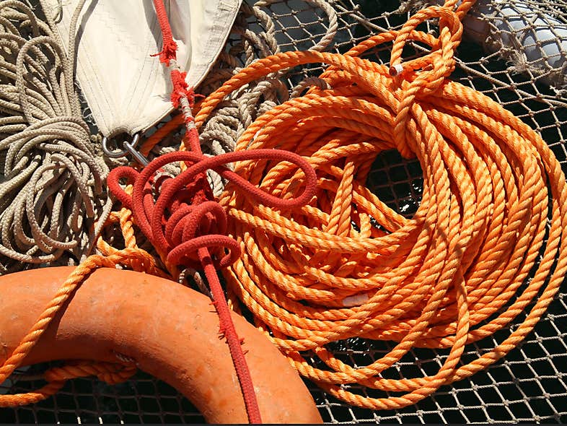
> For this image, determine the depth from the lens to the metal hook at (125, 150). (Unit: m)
1.432 m.
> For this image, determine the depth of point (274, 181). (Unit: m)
1.397 m.
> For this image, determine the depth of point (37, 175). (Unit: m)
1.294 m.
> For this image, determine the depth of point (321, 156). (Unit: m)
1.391 m.
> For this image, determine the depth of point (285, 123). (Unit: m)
1.412 m.
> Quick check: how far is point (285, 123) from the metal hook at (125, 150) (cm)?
It comes to 24.5 cm.
